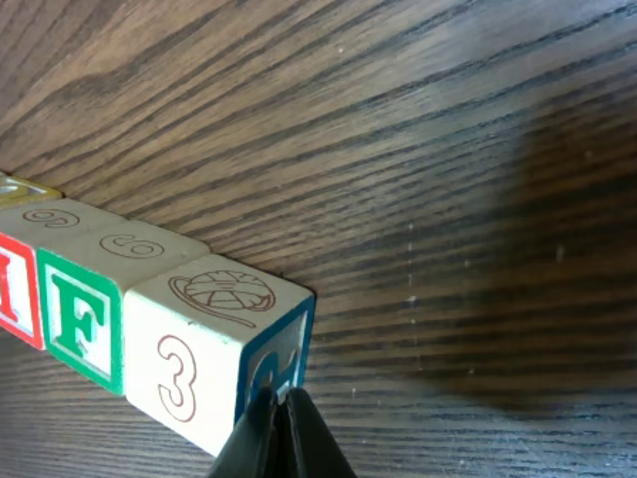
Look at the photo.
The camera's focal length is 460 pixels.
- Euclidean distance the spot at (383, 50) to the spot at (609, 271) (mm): 54
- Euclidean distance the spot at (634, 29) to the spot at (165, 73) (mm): 93
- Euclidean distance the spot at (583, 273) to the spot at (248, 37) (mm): 79
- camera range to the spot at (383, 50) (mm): 87
